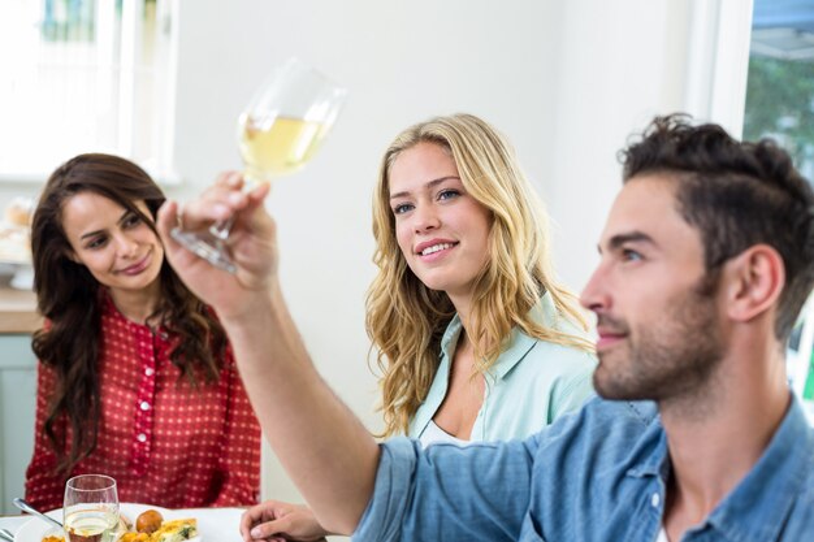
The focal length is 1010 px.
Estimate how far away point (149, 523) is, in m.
1.676
